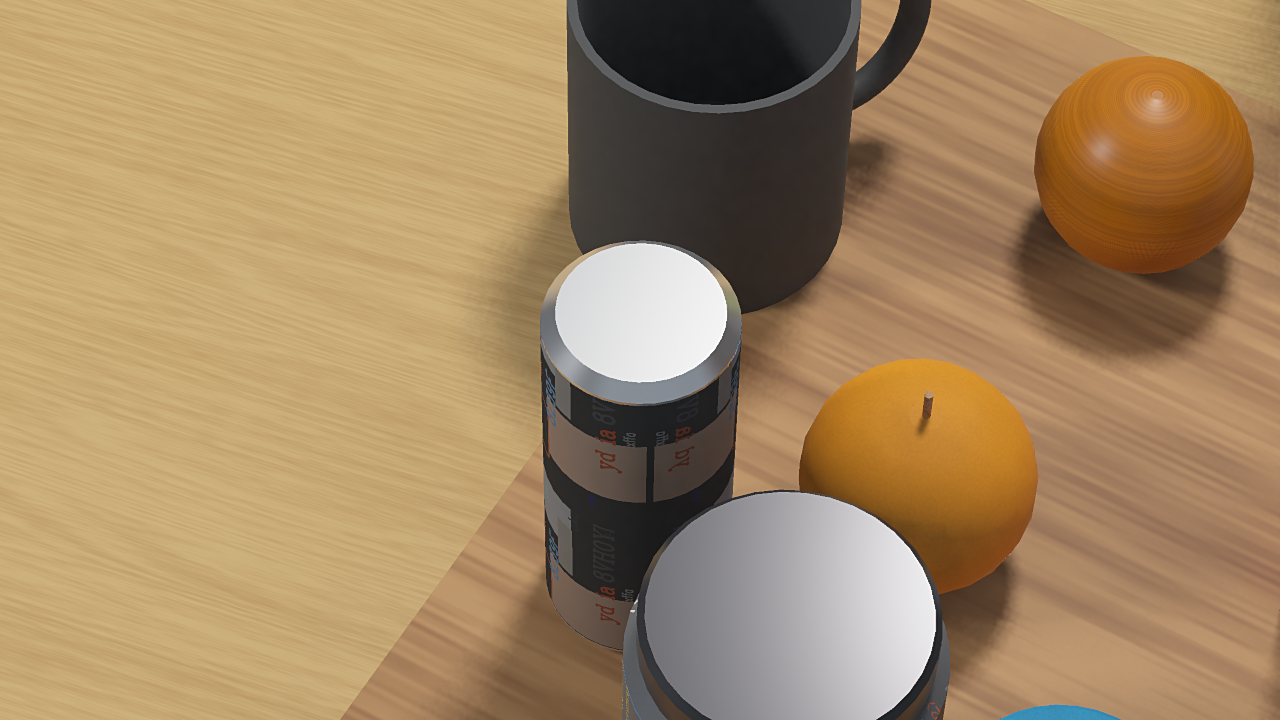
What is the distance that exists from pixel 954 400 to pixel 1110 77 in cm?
13.0

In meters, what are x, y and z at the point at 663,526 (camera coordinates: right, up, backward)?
(0.006, -0.045, -0.952)

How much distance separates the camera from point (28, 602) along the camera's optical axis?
1.018 metres

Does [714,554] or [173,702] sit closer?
[714,554]

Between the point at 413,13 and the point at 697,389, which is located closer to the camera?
the point at 697,389

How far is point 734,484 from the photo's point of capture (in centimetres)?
104.4

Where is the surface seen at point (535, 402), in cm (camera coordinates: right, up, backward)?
(-3.2, -1.3, -106.1)

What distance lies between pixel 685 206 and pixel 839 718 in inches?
8.93

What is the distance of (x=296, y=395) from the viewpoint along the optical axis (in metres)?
1.062

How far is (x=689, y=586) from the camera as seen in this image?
87.6 cm

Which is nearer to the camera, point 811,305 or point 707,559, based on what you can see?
point 707,559

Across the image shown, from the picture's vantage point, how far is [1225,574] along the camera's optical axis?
1027 mm

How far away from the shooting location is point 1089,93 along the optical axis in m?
1.055

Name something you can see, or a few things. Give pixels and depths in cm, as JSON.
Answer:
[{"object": "ball", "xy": [1143, 164], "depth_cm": 104.0}]

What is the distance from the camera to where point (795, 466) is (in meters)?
1.048

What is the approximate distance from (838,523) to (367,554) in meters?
0.193

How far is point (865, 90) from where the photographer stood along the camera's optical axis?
1.097 metres

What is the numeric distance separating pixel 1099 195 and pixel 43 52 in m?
0.348
